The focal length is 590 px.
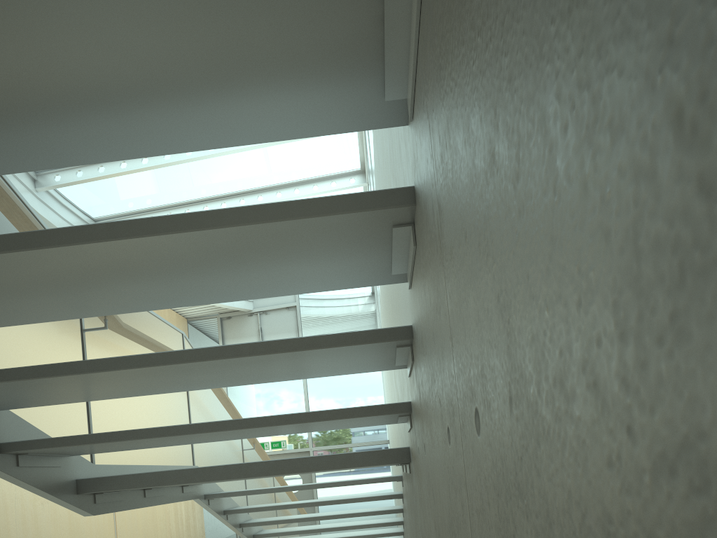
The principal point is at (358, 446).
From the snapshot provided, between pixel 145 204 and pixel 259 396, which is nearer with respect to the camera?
pixel 145 204

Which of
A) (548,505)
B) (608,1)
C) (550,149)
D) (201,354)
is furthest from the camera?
(201,354)

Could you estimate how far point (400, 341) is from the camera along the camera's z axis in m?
1.65

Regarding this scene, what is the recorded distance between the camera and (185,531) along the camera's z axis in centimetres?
1317

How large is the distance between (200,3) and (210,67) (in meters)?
0.13

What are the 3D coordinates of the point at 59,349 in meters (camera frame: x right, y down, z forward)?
(-1.36, -0.44, 2.70)

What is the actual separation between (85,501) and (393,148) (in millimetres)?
2049

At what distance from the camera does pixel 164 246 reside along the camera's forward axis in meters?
1.24

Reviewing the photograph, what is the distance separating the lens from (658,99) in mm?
204

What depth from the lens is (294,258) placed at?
1377 millimetres

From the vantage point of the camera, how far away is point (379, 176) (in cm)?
302

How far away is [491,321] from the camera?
1.74 ft

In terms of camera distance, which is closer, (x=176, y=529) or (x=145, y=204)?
(x=145, y=204)

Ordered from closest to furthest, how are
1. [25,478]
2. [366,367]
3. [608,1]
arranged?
[608,1], [366,367], [25,478]

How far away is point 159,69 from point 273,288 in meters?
0.67

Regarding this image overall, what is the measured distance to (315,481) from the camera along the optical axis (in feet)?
47.4

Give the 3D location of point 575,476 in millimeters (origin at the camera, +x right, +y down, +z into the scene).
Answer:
(122, 16, 336)

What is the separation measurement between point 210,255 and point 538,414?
3.57 feet

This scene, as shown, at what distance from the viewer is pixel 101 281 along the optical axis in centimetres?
141

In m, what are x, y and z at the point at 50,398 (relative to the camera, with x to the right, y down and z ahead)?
(-1.05, -0.17, 2.02)

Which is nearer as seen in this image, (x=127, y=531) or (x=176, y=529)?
(x=127, y=531)

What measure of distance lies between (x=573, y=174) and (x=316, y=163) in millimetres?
9703

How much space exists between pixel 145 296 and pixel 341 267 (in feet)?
1.70
